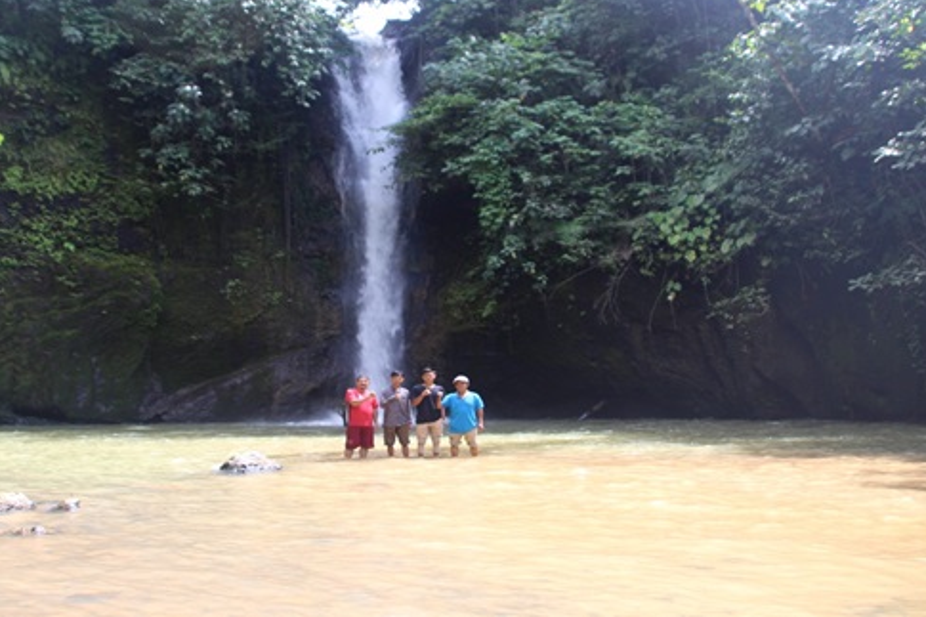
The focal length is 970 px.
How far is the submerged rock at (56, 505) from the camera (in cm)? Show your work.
Opposite edges: (36, 509), (80, 502)
Actual size: about 33.6 cm
Size in pixels = sqrt((80 - 36)^2 + (509 - 502)^2) = 45 px
Distance from the camera = focal length * actual size / size in pixels = 970 * 33.6 / 45 = 724.3 cm
